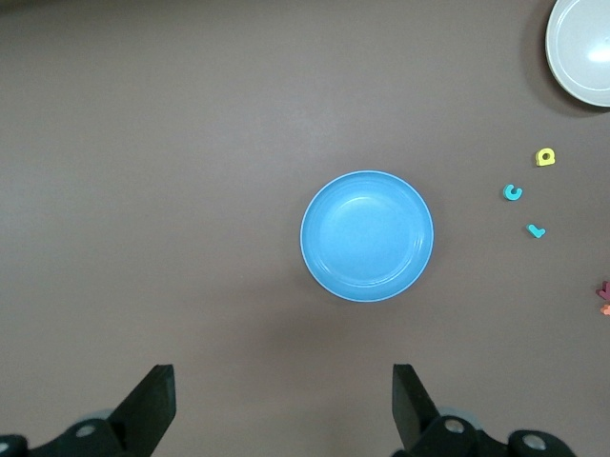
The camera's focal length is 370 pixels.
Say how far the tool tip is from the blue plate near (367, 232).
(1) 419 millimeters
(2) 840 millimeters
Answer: 1
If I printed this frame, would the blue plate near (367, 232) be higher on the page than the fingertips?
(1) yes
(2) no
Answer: 1
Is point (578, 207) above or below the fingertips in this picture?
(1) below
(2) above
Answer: 2
